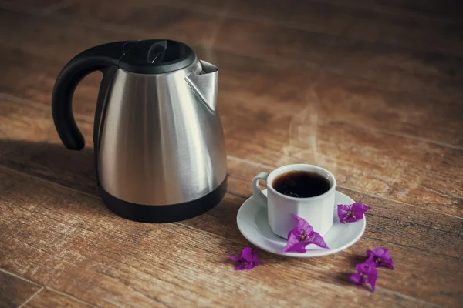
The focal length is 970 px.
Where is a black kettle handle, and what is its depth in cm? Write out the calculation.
Position in the image: (72, 82)
Edges: (58, 133), (100, 45)
Size in pixels = √((100 − 58)² + (133 − 45)²) = 98 px
Physical size ≈ 11.7 cm
Distance from the camera = focal length × physical size / size in pixels = 970 × 11.7 / 98 = 115.8 cm
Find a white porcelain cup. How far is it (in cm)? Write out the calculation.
Position in the image: (294, 204)
Edges: (252, 192), (333, 210)
Size in pixels = √((333 − 252)² + (210 − 192)²) = 83 px
Physical size ≈ 9.4 cm
Distance from the camera = focal length × physical size / size in pixels = 970 × 9.4 / 83 = 109.9 cm
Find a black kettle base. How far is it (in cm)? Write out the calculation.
Position in the image: (164, 209)
Edges: (110, 209), (221, 199)
Size in pixels = √((221 − 110)² + (209 − 199)²) = 111 px
Physical size ≈ 13.4 cm
Distance from the camera = focal length × physical size / size in pixels = 970 × 13.4 / 111 = 117.1 cm
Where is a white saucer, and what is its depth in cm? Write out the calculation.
Position in the image: (276, 243)
Edges: (238, 225), (361, 236)
Size in pixels = √((361 − 238)² + (236 − 225)²) = 123 px
Physical size ≈ 14.3 cm
Distance from the camera = focal length × physical size / size in pixels = 970 × 14.3 / 123 = 112.8 cm
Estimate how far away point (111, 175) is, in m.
1.151
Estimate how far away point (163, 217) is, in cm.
116.0
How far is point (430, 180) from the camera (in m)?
1.246
